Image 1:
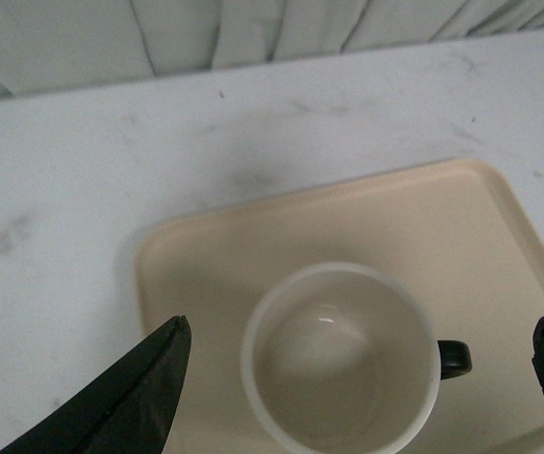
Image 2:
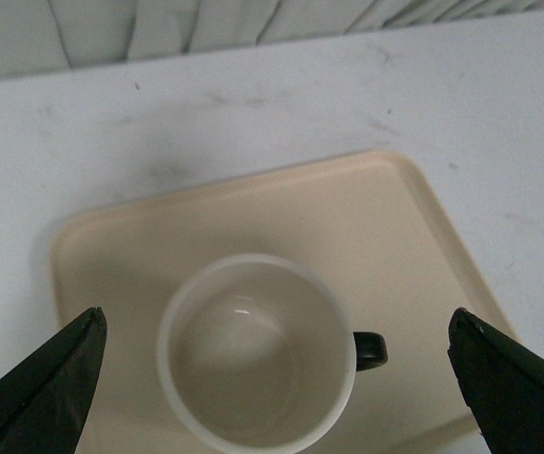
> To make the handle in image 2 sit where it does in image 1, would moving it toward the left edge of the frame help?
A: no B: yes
A
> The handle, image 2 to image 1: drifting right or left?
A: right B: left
A
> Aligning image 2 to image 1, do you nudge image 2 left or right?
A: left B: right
B
